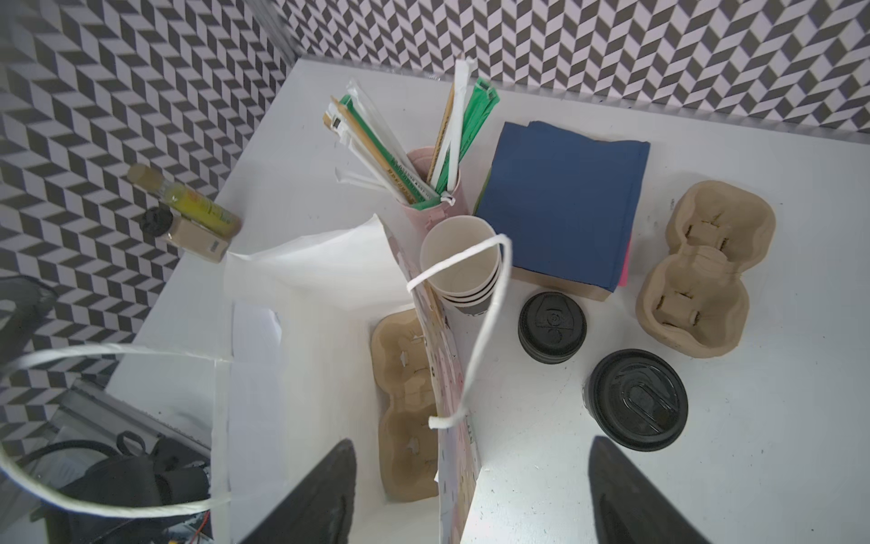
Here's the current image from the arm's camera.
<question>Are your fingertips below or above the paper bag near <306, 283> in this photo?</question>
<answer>Below.</answer>
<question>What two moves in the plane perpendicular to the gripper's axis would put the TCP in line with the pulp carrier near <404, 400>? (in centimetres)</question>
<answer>left 5.9, down 22.2</answer>
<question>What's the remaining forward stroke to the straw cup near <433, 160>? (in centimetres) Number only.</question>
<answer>36.3</answer>
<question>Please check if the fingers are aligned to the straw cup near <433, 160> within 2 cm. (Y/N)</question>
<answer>N.</answer>
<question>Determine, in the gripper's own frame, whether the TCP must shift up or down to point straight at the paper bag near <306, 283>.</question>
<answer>down</answer>
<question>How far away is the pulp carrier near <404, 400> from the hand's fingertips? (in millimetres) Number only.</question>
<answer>323</answer>
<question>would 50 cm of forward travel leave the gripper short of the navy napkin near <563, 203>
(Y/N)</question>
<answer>N.</answer>
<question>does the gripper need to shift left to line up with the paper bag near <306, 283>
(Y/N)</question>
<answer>Y.</answer>
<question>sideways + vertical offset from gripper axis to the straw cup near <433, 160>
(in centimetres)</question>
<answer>left 2.3, up 3.8</answer>
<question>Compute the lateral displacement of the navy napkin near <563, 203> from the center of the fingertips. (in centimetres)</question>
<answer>right 15.8</answer>
